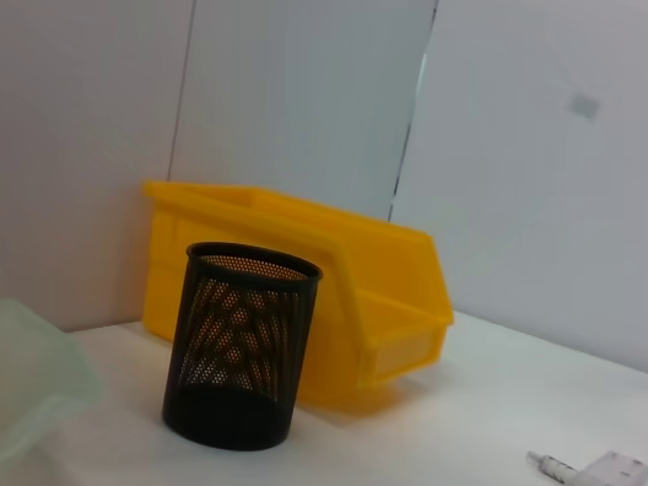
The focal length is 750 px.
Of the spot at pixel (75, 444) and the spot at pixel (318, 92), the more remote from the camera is the spot at pixel (318, 92).
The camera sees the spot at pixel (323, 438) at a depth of forty-seven centimetres.
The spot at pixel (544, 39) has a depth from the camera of eighty-six centimetres.
